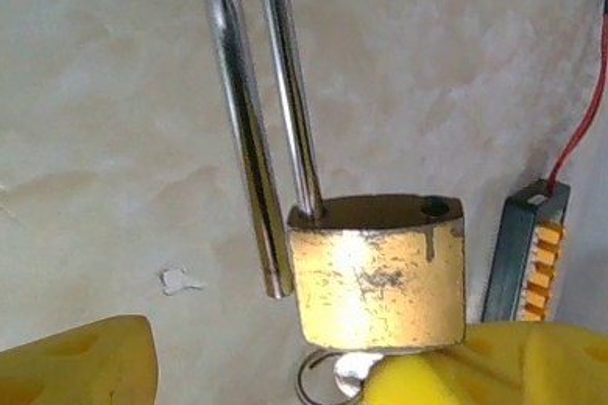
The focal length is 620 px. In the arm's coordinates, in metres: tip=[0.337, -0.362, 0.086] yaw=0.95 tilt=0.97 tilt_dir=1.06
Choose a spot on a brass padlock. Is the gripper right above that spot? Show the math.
Brass padlock: pixel (376, 278)
Spot straight below the gripper: (78, 220)
Error right in the image ≈ 0.012 m
Error up in the image ≈ 0.006 m (measured in the arm's xy plane; from this camera angle, the point appears below the landing spot)
Image right, in the arm's axes = (cos(yaw), sin(yaw)) = (cos(0.95), sin(0.95)) = (0.582, 0.813)
Image up, in the arm's axes = (-sin(yaw), cos(yaw)) = (-0.813, 0.582)
Move = error right × image right + error up × image up = 0.012 × (0.582, 0.813) + 0.006 × (-0.813, 0.582) = (0.002, 0.013) m
Goal = tip + move = (0.337, -0.362) + (0.002, 0.013) = (0.339, -0.349) m
Distance to move = √(0.002² + 0.013²) = 0.013 m
Lined up (within 0.02 m)? 0.013 < 0.02, so yes
